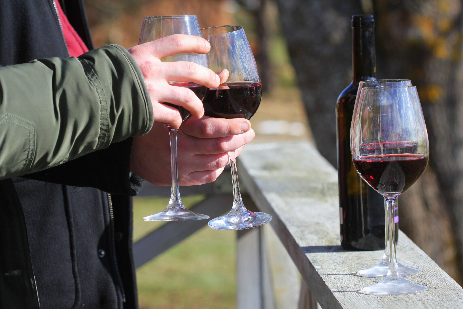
1. In three-dimensional space, how far apart are the wine bottle near 351,183 and the wine glass near 389,160?
A. 9.0 cm
B. 13.2 cm
B. 13.2 cm
2. Give me the depth of the jacket zipper near 114,247.
A. 104.7 cm
B. 172.6 cm
A. 104.7 cm
3. is the jacket cuff near 118,94 more distant from the lens than the wine bottle
A. Yes
B. No
B. No
4. Report the depth value at the wine glass near 389,160.
A. 77.3 cm
B. 198.8 cm
C. 123.9 cm
D. 318.8 cm
A. 77.3 cm
5. What is the distance between the camera and the spot at pixel 27,15?
A. 55.5 cm
B. 95.5 cm
B. 95.5 cm
6. From this vantage point, how far off is the spot at pixel 231,95?
A. 85.5 cm
B. 45.8 cm
C. 159.8 cm
A. 85.5 cm
